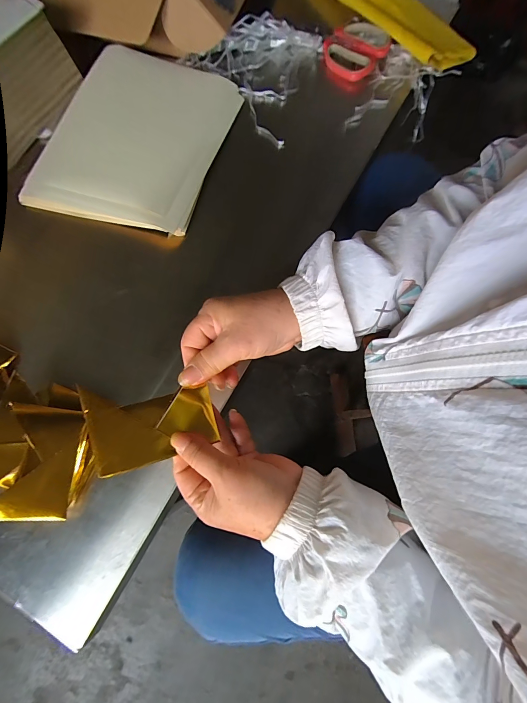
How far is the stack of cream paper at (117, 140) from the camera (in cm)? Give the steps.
Edges: (172, 62), (100, 222)
Real size ≈ 22.2 cm
Apparent size = √((172 - 100)² + (222 - 62)²) = 175 px
Focal length ≈ 320 px
Distance = focal length · real size / apparent size = 320 · 22.2 / 175 = 40.6 cm
